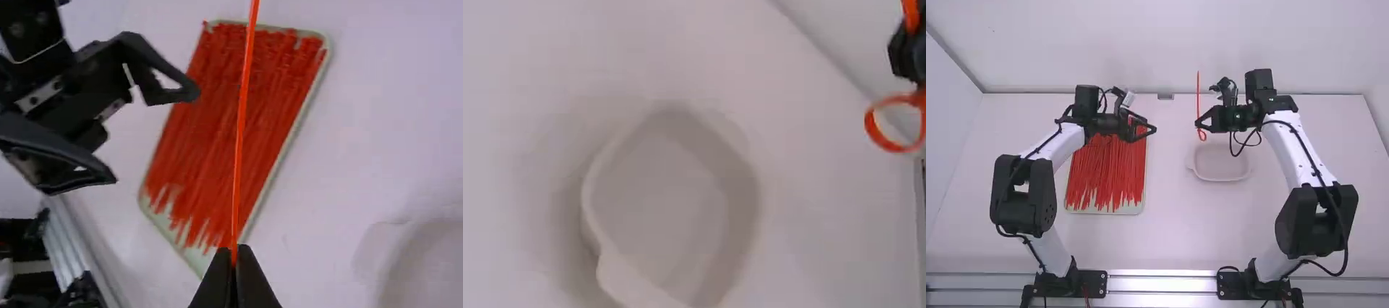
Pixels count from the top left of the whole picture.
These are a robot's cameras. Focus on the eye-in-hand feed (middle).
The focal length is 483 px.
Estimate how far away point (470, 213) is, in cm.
30.2
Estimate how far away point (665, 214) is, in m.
0.40
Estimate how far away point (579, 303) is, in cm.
31.5
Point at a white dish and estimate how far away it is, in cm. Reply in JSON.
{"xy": [670, 216], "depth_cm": 40.8}
